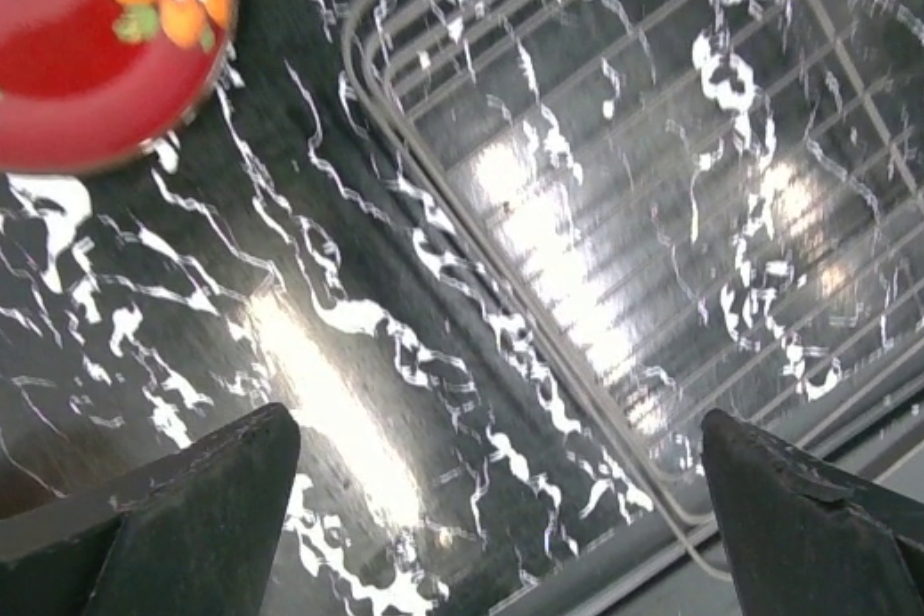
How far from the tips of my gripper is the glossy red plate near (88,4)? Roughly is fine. around 265 mm
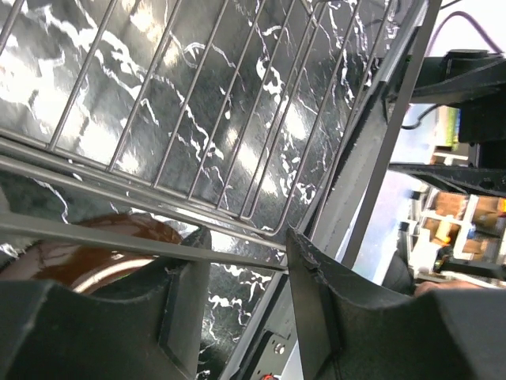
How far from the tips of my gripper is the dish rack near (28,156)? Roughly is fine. around 115 mm
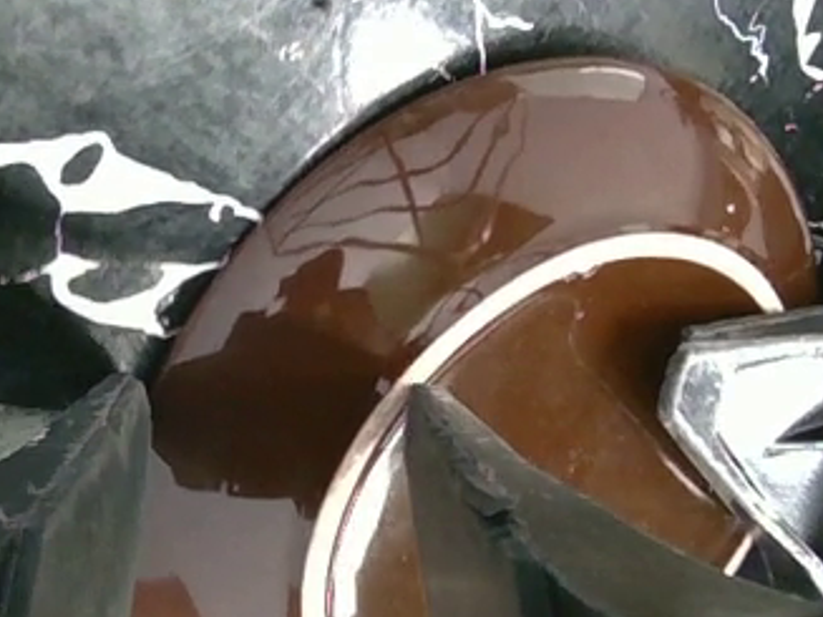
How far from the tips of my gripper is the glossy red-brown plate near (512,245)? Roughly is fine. around 42 mm
